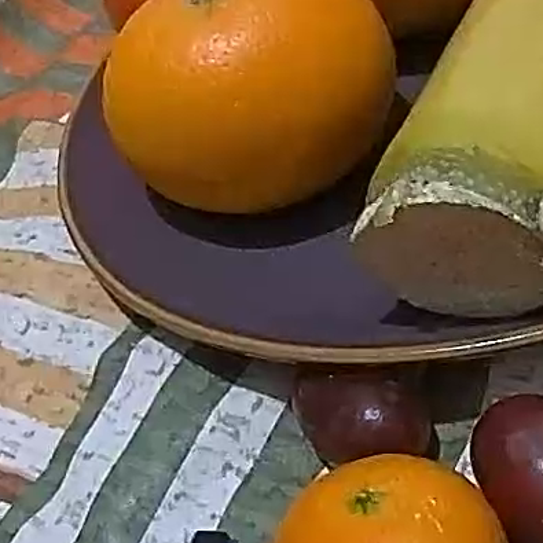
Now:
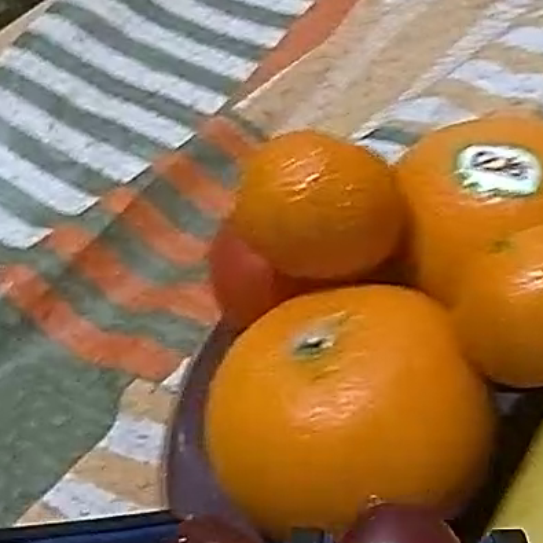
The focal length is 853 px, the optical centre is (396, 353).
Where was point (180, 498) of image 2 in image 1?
[78, 201]
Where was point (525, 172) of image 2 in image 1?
out of view
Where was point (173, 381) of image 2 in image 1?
[68, 116]
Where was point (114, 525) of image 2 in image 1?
moved
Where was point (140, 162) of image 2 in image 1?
out of view
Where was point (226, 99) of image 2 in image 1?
out of view
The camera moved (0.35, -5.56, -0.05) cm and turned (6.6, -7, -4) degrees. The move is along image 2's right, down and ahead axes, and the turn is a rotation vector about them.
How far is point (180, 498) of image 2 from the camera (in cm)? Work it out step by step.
Same point in image 1: (78, 201)
Lens distortion: too large to triangulate
Depth ≈ 19.7 cm
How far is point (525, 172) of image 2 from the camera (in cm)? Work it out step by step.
Same point in image 1: out of view, so can't triangulate
Depth ≈ 18.6 cm
